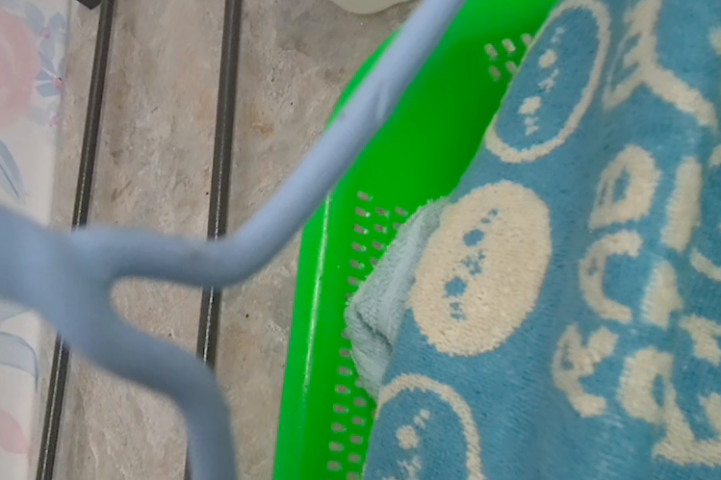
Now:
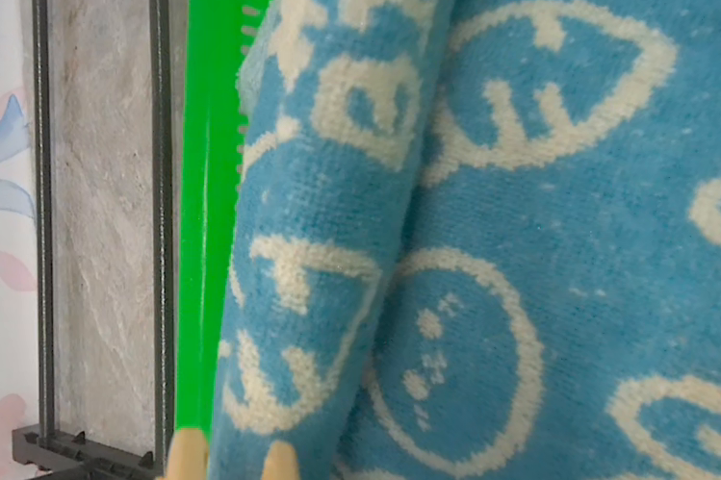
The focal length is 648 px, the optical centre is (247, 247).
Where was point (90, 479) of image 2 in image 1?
out of view
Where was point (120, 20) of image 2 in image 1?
[169, 206]
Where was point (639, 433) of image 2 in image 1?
out of view
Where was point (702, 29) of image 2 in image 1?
out of view
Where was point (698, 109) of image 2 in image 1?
out of view
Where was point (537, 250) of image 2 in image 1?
out of view
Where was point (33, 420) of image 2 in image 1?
out of view
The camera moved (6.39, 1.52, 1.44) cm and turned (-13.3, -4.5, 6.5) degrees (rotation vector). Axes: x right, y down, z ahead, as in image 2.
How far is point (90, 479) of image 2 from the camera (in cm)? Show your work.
Match in image 1: out of view, so can't triangulate
Depth by eye ≈ 47.2 cm
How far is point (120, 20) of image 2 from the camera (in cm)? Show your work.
Match in image 1: (169, 206)
Lens distortion: small, but non-square pixels can throw off triangulation
Depth by eye ≈ 49.0 cm
